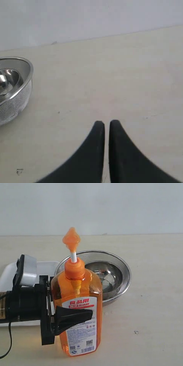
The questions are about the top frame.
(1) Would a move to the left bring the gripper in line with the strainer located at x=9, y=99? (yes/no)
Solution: Yes
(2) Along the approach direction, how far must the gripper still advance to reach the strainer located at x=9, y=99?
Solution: 18.7cm
